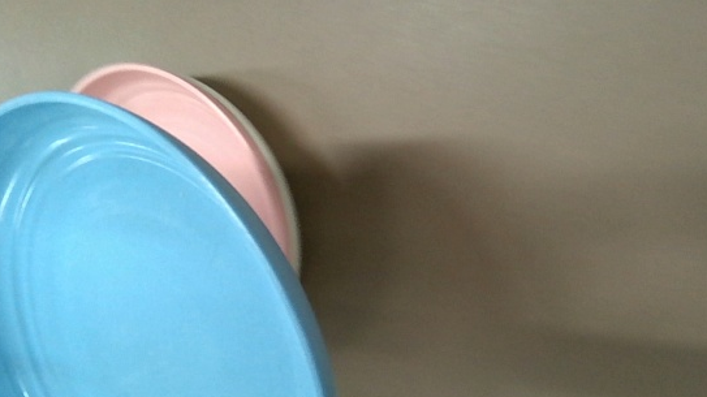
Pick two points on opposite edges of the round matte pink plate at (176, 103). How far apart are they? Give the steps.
Real size ~ 13.9 cm
Opposite edges: (113, 65), (294, 211)
Apparent size = sqrt((294 - 113)**2 + (211 - 65)**2) = 233 px
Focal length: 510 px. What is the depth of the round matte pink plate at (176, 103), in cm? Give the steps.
Distance from the camera = focal length * real size / apparent size = 510 * 13.9 / 233 = 30.4 cm
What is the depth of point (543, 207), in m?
0.244
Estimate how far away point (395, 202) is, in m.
0.280
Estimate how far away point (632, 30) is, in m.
0.209
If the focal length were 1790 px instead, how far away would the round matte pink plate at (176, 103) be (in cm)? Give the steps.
Distance from the camera = focal length * real size / apparent size = 1790 * 13.9 / 233 = 106.8 cm
